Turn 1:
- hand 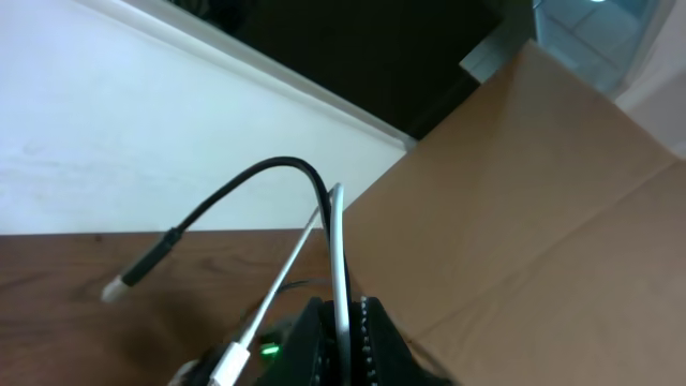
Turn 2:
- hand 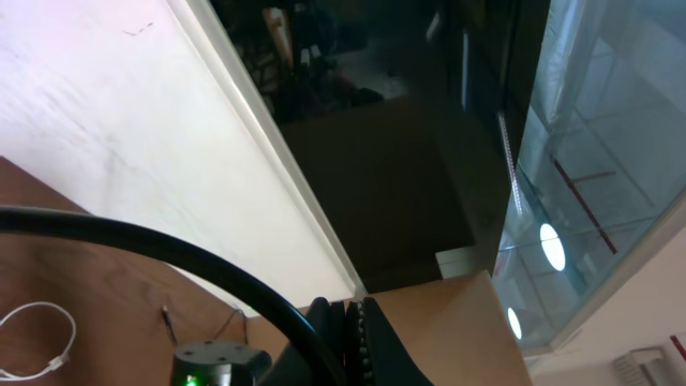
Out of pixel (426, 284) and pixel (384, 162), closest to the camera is pixel (384, 162).
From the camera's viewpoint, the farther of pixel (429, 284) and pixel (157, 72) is pixel (429, 284).
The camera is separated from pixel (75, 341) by 55.2 centimetres.
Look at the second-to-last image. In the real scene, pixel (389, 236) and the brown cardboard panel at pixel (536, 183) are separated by 40.4 centimetres, point to point.
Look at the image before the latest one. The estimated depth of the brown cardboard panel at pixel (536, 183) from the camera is 83.0 centimetres.
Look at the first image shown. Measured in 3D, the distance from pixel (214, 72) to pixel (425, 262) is 72.0 centimetres.
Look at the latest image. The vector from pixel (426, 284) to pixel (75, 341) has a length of 88.7 centimetres.
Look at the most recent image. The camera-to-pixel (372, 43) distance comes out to 52.6 centimetres.
